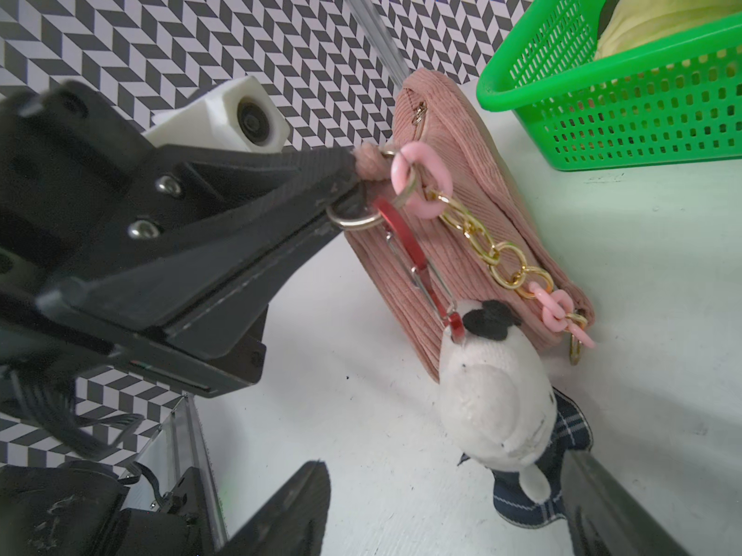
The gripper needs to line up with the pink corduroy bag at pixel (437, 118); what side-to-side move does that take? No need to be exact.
Right 1 cm
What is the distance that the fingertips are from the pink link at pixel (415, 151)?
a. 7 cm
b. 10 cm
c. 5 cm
b.
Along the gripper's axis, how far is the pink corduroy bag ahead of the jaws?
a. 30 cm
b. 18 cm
b.
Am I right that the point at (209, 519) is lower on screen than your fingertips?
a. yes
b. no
a.
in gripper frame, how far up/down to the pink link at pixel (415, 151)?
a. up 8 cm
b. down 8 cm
a.
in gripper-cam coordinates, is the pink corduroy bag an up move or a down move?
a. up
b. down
a.
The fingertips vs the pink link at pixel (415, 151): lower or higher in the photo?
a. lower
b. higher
a.
